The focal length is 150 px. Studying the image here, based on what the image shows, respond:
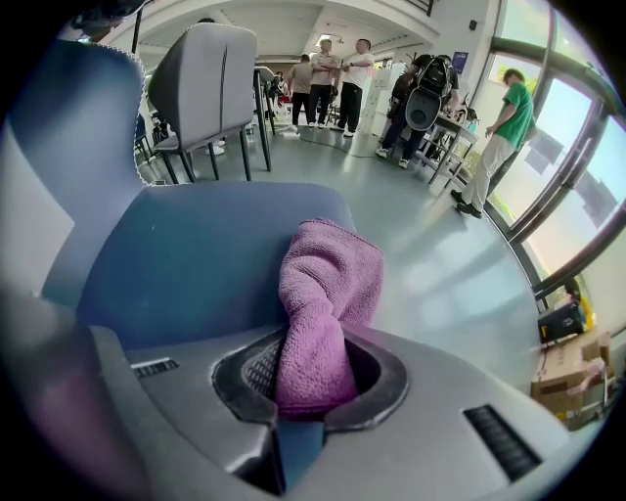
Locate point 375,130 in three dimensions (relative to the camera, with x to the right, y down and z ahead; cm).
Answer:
(126.8, -254.8, 255.0)

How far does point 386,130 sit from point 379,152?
4.621 feet

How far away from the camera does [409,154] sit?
1461 mm

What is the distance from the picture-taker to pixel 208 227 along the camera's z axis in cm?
15.5

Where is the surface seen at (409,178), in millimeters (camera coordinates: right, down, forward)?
(1000, -751, 1340)

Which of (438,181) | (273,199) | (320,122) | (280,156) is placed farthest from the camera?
(320,122)

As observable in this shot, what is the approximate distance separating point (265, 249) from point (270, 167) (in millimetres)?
1118

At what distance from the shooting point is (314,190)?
0.214 m

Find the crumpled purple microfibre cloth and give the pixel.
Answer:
[328, 294]

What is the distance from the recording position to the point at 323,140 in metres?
1.677

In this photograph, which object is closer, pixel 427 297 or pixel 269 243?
pixel 269 243

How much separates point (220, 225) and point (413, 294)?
0.732 meters

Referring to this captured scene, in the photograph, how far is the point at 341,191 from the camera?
38.35 inches

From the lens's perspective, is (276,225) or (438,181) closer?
(276,225)

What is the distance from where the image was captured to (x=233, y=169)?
102.5 centimetres

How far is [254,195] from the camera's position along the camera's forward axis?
192 millimetres

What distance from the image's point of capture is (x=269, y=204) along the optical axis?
0.186 meters

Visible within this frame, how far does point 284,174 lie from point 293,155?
424 mm
